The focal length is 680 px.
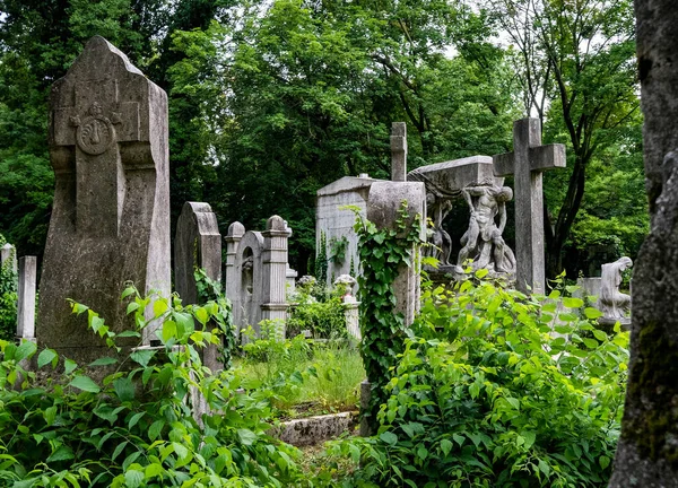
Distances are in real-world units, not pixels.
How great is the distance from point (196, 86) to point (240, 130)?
2.57 meters

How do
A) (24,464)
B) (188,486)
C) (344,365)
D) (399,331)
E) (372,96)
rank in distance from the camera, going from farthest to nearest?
1. (372,96)
2. (344,365)
3. (399,331)
4. (24,464)
5. (188,486)

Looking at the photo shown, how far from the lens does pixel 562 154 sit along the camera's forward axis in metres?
9.33

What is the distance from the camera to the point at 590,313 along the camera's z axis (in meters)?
3.47

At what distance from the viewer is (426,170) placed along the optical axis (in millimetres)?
15031

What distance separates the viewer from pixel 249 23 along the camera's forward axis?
2355 centimetres

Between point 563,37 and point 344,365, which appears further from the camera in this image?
point 563,37

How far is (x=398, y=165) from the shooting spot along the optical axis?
28.8ft

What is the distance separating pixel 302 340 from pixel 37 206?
19.6m

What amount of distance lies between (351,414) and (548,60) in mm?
18144

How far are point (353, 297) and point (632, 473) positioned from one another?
11.9 meters

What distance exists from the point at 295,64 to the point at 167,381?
2163cm

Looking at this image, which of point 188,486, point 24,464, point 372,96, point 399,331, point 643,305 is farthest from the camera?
point 372,96

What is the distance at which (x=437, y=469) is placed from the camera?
3848 mm

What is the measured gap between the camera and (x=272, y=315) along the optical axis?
38.9 ft

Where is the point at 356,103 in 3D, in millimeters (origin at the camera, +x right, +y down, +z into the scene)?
(628, -5042, 24312)

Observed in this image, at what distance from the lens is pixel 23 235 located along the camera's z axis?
22156 mm

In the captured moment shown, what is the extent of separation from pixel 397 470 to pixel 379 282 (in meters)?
1.92

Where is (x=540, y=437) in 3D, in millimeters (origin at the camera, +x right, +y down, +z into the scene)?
(1106, 1063, 3721)

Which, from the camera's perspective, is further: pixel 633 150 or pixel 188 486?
pixel 633 150

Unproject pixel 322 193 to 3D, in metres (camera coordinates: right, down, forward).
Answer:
(-0.46, -1.41, 19.03)

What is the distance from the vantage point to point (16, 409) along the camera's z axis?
3.30 meters

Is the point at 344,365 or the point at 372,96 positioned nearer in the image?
the point at 344,365
